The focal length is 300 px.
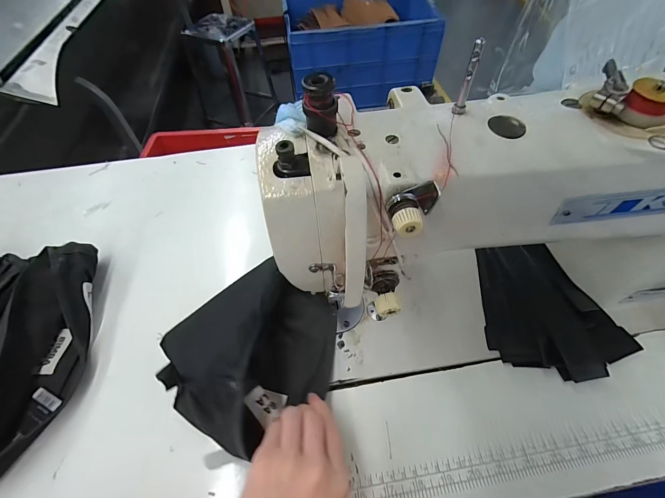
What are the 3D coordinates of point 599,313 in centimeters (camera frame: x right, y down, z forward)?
(27.5, 6.7, 31.4)

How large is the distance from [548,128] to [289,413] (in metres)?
0.263

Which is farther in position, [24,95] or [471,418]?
[24,95]

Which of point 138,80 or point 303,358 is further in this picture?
point 138,80

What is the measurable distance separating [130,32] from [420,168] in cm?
201.6

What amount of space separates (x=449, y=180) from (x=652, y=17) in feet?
1.828

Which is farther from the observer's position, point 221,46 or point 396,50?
point 396,50

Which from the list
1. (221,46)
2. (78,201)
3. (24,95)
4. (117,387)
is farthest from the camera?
(221,46)

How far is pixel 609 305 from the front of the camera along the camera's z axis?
0.331 meters

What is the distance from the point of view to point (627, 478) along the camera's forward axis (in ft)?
0.832

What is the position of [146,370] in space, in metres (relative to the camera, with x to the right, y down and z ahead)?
(-0.196, 0.128, 0.322)

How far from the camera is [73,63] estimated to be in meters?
1.185

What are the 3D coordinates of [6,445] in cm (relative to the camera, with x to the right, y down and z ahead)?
(-29.1, 17.5, 27.2)

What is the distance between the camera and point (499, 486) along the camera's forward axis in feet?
0.838

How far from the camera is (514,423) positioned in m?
0.281

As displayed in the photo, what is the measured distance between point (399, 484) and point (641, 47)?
66.2 centimetres

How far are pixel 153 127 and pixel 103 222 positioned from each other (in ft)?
5.002

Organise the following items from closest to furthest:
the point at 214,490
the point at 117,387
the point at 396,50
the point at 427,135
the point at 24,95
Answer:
1. the point at 427,135
2. the point at 214,490
3. the point at 117,387
4. the point at 24,95
5. the point at 396,50

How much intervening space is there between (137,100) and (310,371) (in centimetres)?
186.8

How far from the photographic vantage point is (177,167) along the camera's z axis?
516 mm

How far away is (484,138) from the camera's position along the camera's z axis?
17.5cm

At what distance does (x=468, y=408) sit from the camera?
0.942 feet

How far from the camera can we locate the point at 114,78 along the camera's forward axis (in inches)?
55.97
